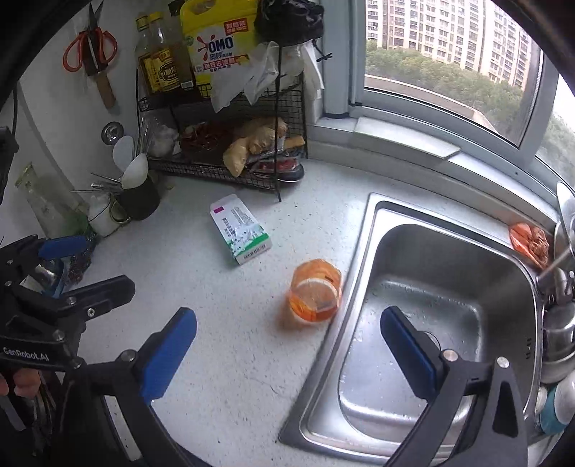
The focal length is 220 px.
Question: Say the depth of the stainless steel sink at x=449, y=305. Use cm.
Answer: 40.6 cm

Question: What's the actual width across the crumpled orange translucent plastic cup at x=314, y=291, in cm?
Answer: 5.3 cm

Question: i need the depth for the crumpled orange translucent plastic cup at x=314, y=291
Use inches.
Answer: 8.5 in

